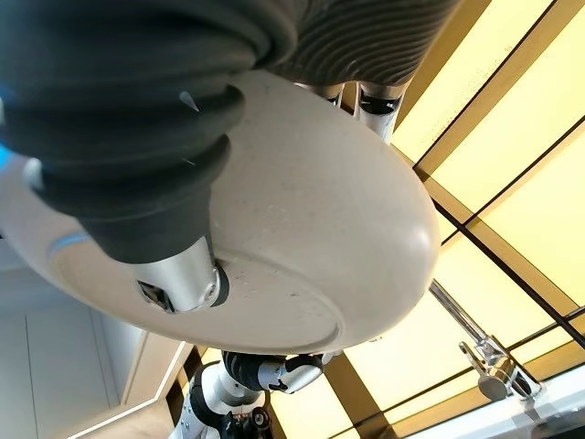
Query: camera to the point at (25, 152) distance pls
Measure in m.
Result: approx. 0.052 metres
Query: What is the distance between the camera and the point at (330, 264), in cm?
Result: approx. 10.7 centimetres
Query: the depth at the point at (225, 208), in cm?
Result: approx. 9.3 centimetres
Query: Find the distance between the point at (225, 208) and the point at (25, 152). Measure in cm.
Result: approx. 5.1 centimetres
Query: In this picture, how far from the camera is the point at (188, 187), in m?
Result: approx. 0.061 metres
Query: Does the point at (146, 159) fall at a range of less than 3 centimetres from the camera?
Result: no
